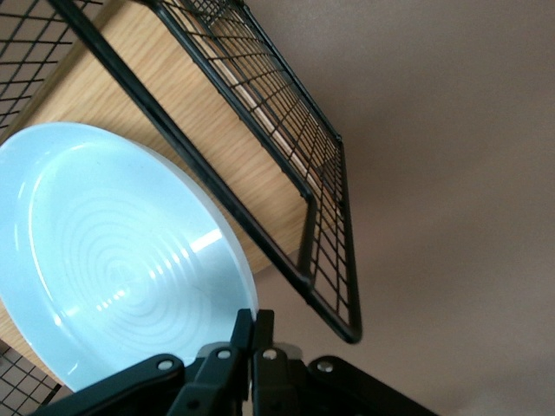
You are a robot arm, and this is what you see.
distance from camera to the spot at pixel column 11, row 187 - 180 mm
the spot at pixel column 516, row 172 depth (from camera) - 314 mm
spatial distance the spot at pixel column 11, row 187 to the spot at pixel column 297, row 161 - 155 mm
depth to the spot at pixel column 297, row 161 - 162 mm
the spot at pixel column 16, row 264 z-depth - 202 mm
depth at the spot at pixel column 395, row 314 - 406 mm
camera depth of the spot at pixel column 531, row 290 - 364 mm
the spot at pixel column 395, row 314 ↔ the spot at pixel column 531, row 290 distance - 147 mm
